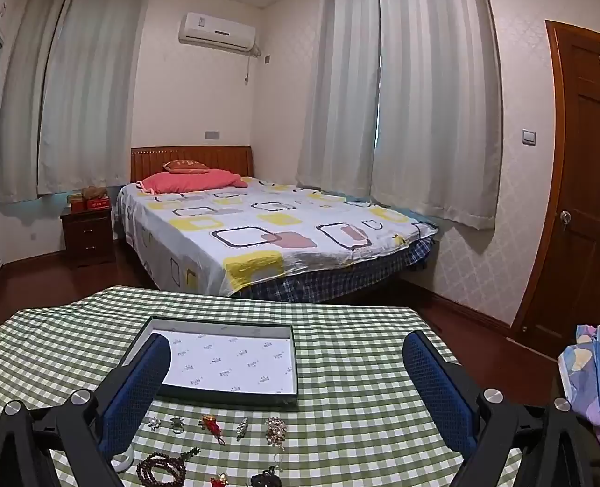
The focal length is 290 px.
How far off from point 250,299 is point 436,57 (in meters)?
1.82

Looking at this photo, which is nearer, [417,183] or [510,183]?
[510,183]

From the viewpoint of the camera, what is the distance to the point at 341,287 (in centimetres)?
121.5

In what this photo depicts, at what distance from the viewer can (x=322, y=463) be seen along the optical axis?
0.32 meters

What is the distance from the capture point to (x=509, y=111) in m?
1.23

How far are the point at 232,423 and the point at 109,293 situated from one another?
2.013 feet

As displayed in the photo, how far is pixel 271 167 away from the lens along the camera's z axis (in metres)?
2.98

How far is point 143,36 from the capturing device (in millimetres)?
1953

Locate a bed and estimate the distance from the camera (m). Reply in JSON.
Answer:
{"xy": [264, 233], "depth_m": 1.156}

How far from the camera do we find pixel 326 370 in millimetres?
526

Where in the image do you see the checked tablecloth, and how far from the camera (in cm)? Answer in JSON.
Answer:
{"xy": [376, 434], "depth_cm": 37.3}

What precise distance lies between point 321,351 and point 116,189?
2495 millimetres

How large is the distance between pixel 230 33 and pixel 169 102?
1.03m

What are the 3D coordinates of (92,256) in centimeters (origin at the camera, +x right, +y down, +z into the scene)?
(-174.5, 9.0, 195.0)

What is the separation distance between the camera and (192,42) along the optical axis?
7.593 feet

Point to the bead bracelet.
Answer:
(164, 471)

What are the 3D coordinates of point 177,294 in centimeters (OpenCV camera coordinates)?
(-36.8, 15.0, 79.5)

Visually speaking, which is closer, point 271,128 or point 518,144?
point 518,144

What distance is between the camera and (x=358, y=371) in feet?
1.73

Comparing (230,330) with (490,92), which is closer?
(230,330)
